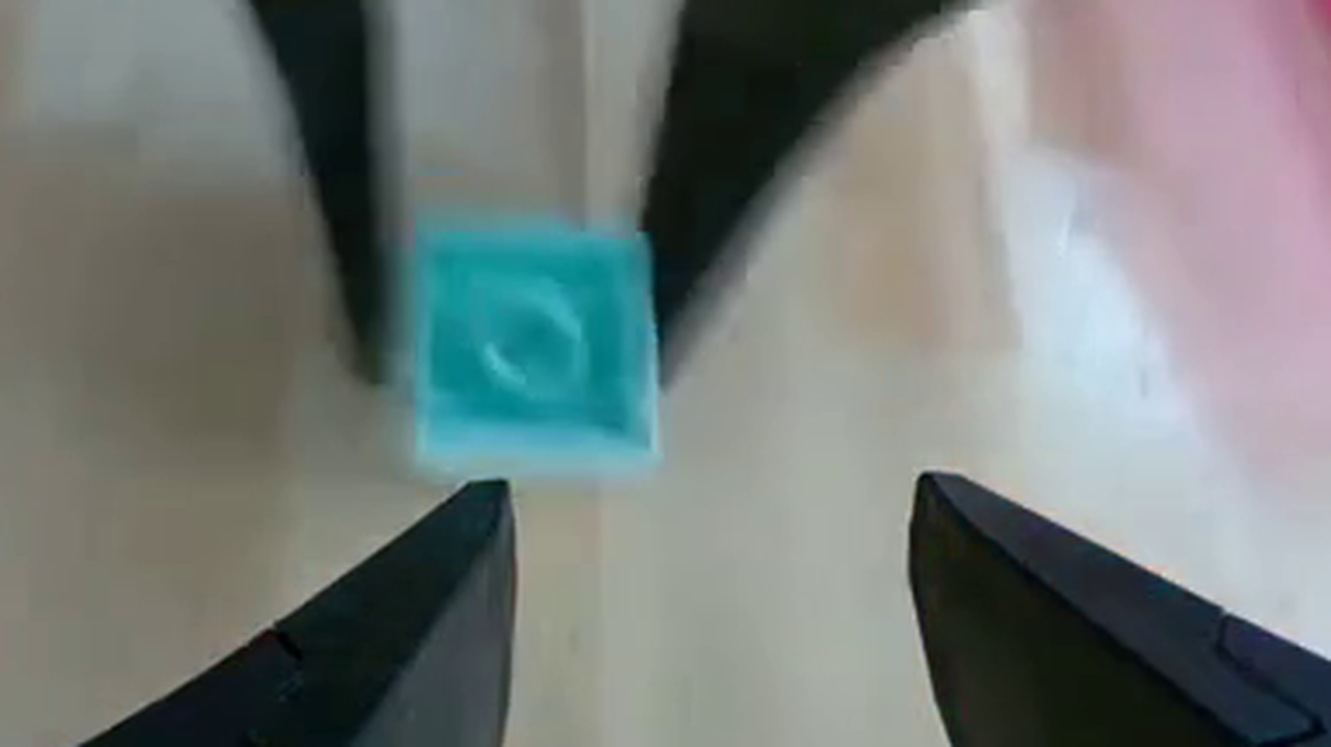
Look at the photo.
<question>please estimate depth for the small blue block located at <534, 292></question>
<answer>Depth: 14.3 centimeters.</answer>
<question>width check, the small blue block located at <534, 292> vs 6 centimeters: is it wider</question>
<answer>No</answer>
